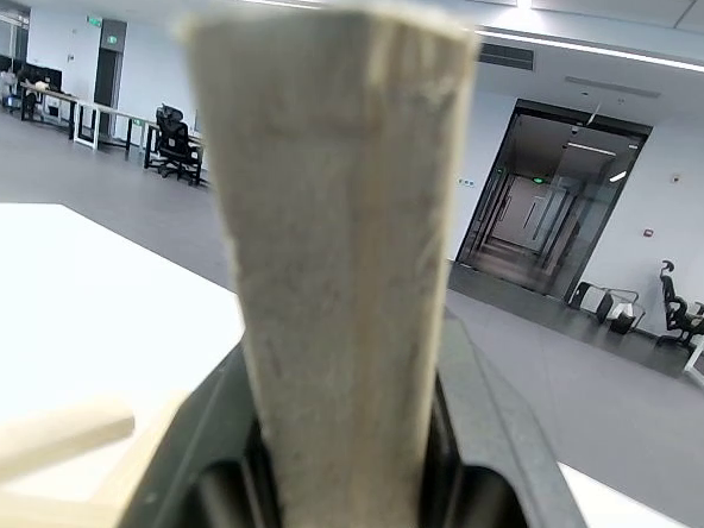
Given 10 cm, is the spot at pixel (358, 233) nearer the camera than that?
Answer: yes
Which sits in front relative to the camera, the spot at pixel (189, 440) or the spot at pixel (107, 307)?
Answer: the spot at pixel (189, 440)
Check if the spot at pixel (356, 291) is closer to camera than the spot at pixel (93, 349).
Answer: yes
Looking at this photo, is the spot at pixel (431, 488) or the spot at pixel (45, 215) farther from where the picture was taken?
Answer: the spot at pixel (45, 215)
Please compute the straight-line distance between the spot at pixel (189, 440) and the spot at pixel (356, 291). I need it in cm.
Answer: 3.6 cm
Find the real distance, not the image one, between the spot at pixel (431, 488) and the spot at pixel (107, 307). I need it in cm.
Answer: 48.8 cm
How far apart are the spot at pixel (45, 215) and the spot at pixel (93, 349) in real space, point to point (cm)?
Answer: 42.8 cm
